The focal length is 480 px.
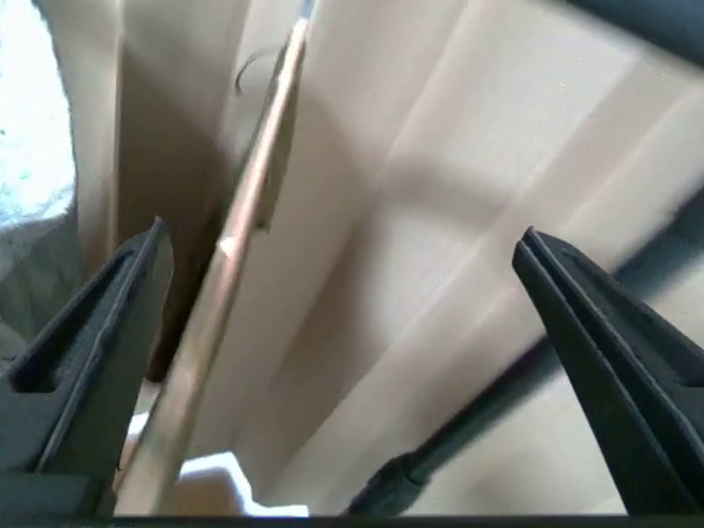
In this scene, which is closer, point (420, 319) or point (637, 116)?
point (637, 116)

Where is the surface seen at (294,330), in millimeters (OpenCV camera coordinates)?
(-82, 93, 656)

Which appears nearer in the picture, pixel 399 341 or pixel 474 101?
pixel 474 101

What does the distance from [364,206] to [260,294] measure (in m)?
0.214

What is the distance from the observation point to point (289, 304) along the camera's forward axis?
2.036ft

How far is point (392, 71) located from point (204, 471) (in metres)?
0.928

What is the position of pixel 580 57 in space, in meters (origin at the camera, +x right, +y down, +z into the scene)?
(0.161, -0.147, 0.351)

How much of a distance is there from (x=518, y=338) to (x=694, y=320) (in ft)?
0.521

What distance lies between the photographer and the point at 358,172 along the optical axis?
1.518ft

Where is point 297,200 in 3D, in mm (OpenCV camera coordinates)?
(-60, -68, 506)

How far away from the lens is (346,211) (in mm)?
498

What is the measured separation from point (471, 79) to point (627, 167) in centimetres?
14.3

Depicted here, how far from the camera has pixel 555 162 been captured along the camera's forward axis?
40.6 cm

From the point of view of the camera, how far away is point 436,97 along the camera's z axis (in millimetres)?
395

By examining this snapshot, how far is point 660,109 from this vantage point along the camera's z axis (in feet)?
1.184

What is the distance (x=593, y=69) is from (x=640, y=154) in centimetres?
8.1

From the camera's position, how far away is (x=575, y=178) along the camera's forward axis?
411 millimetres

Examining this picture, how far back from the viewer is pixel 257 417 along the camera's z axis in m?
0.853

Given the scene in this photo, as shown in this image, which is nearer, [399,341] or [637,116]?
[637,116]

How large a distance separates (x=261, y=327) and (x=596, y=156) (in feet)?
1.501

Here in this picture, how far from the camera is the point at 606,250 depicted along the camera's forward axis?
1.470ft
